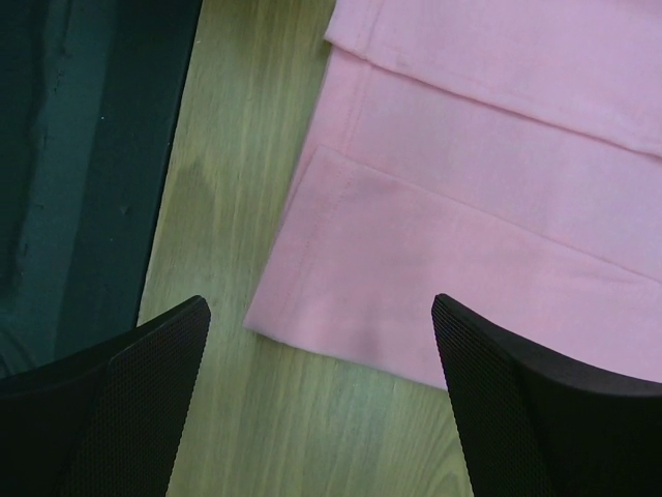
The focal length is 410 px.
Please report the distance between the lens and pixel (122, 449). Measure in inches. 3.5 in or so.
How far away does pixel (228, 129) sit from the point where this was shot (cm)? Close to 21.4 cm.
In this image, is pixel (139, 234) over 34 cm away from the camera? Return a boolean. False
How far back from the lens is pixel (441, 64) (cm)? I'd estimate 21.3 cm.
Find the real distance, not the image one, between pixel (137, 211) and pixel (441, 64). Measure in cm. Estimated: 17.7 cm.
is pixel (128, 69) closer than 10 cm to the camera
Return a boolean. False
